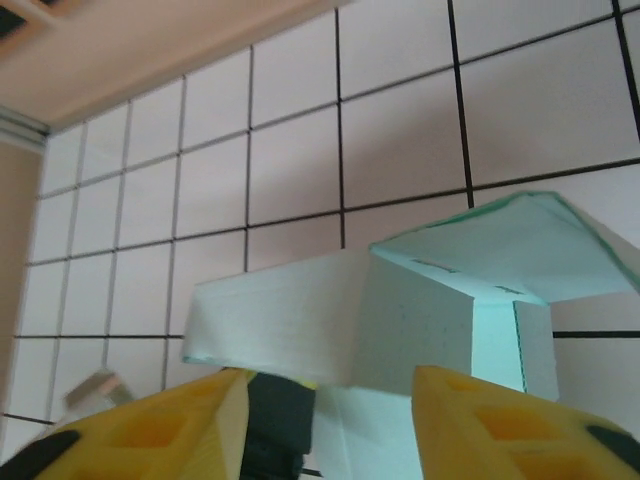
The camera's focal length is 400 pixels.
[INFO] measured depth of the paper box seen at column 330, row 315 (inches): 4.6
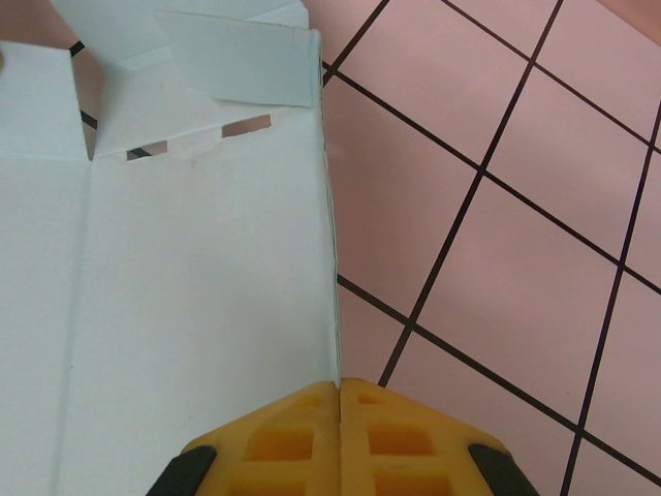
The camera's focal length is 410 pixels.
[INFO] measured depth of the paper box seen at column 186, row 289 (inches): 5.6
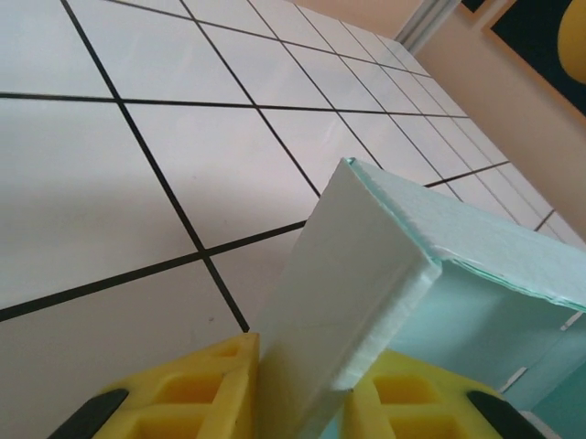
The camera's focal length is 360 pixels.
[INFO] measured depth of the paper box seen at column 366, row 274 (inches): 2.6
